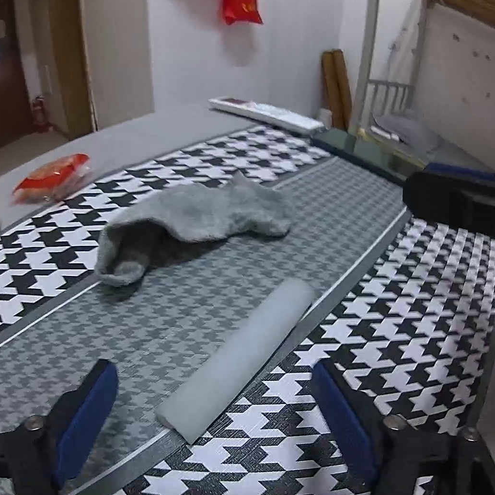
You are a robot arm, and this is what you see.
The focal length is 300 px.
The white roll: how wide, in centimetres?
2.2

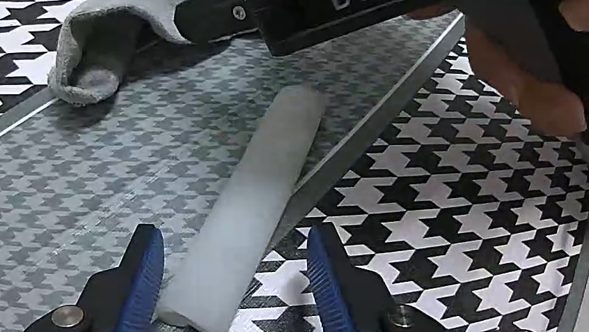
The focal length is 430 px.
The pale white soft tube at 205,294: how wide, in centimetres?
2.3

